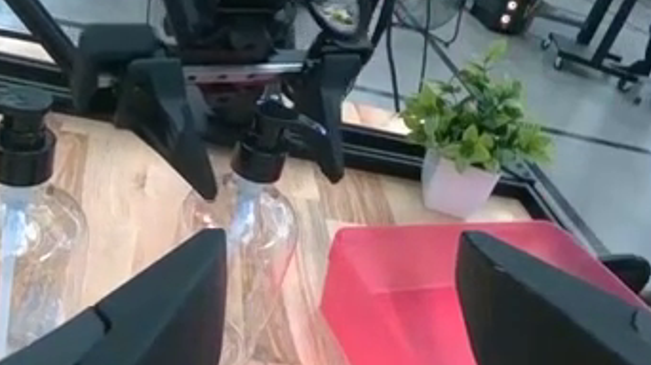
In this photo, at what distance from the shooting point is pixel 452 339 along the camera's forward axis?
0.54 metres

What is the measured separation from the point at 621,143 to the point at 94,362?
13.911 feet

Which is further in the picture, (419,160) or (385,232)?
(419,160)

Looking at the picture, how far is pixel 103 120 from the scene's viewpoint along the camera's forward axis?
0.66 m

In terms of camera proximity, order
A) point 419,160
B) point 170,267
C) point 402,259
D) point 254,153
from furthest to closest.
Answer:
point 419,160 > point 402,259 > point 254,153 > point 170,267

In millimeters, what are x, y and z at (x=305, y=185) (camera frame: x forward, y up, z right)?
(674, -2, -23)

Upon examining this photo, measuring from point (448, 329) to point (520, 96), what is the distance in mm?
278

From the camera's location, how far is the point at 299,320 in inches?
19.73

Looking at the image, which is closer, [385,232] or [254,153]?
[254,153]

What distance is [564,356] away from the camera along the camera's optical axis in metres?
0.08

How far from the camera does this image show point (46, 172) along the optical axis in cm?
30.8

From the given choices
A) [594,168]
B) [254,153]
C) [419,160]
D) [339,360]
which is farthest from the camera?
[594,168]

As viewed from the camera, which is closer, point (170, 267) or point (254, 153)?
point (170, 267)

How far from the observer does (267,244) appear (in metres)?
0.38

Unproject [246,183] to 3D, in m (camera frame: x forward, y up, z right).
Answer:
(0.372, 0.000, -0.048)

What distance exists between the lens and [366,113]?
2.771ft

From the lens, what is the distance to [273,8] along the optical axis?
361 millimetres

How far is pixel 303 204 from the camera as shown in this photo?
2.102ft

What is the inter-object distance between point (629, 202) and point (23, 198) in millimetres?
3321

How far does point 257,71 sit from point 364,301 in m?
0.19

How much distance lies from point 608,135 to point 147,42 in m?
4.01

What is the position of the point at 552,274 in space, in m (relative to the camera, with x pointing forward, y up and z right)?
(0.089, -0.013, 0.031)

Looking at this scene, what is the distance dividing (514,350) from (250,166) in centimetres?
28.7
